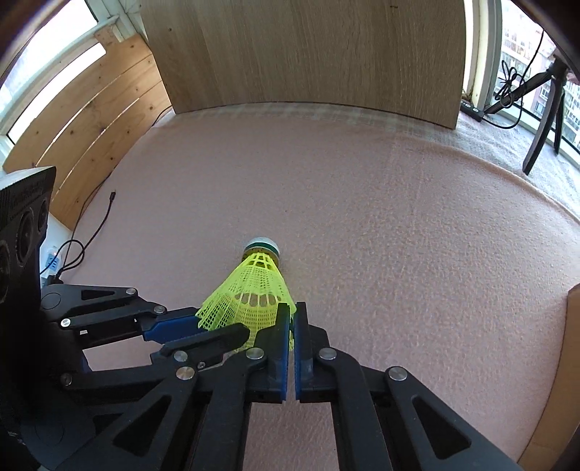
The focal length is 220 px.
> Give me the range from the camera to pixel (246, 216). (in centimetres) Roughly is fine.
The camera is 20 centimetres from pixel (246, 216).
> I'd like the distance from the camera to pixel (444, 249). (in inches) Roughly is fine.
Depth: 6 inches.
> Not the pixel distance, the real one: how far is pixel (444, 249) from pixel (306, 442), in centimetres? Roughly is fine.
I'd say 17 centimetres.
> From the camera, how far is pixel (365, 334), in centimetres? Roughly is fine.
Somewhere near 13 centimetres.
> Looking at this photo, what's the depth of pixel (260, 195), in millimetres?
I'd estimate 208 millimetres.
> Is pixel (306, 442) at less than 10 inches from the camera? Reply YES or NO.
YES.
